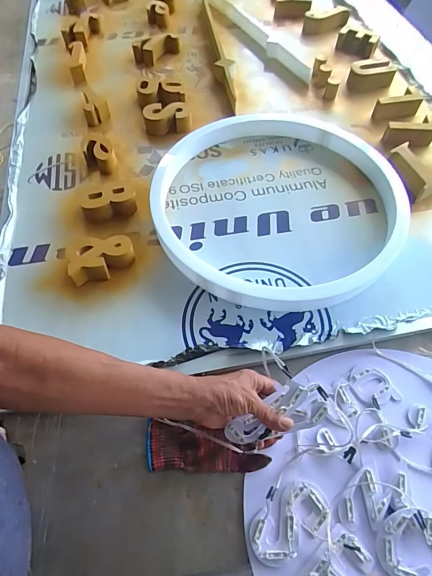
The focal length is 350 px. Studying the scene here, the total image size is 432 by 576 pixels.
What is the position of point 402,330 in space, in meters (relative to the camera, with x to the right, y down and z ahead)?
(0.313, 0.071, 0.580)

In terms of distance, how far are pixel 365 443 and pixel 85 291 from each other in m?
0.532

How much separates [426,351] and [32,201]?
821 mm

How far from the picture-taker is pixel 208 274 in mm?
594

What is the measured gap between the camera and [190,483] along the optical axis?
0.486 m

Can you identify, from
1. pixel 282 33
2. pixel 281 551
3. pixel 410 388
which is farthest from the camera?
pixel 282 33

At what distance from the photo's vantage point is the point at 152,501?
0.480 meters

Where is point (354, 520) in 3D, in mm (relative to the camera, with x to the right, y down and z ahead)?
(181, 303, 450)

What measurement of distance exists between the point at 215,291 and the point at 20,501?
391 mm

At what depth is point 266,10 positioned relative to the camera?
48.70 inches

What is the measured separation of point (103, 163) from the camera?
29.43 inches

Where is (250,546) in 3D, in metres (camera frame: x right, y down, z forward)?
(0.044, 0.330, 0.441)

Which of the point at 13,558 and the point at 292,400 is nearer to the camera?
the point at 13,558

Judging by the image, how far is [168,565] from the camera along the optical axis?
0.441 metres

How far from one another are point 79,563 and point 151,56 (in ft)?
3.731

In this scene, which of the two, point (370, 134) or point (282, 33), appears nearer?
point (370, 134)

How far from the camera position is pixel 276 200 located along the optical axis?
738 millimetres

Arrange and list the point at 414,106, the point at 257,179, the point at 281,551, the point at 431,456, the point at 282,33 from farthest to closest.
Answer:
1. the point at 282,33
2. the point at 414,106
3. the point at 257,179
4. the point at 431,456
5. the point at 281,551

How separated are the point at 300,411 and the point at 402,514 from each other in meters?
0.184

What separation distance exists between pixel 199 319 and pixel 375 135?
70.2 centimetres

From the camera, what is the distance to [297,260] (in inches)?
25.59

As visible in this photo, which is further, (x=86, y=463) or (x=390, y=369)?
(x=390, y=369)

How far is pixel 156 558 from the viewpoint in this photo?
1.464 feet
